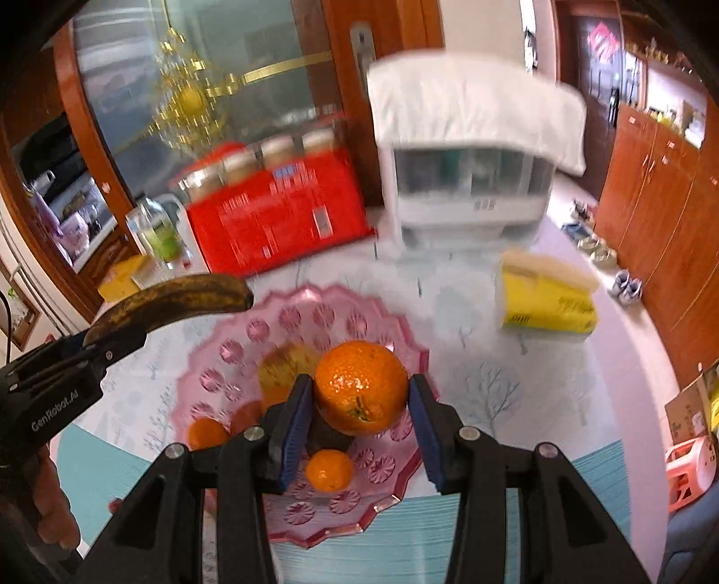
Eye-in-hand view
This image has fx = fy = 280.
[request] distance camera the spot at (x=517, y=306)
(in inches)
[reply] 11.1in
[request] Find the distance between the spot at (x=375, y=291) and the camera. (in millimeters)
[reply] 391mm
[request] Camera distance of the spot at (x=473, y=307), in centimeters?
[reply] 34.7cm
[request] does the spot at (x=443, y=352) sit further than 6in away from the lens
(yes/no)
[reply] yes
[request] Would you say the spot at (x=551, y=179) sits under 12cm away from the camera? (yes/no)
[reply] no
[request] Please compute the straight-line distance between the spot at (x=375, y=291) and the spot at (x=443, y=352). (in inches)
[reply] 5.3in
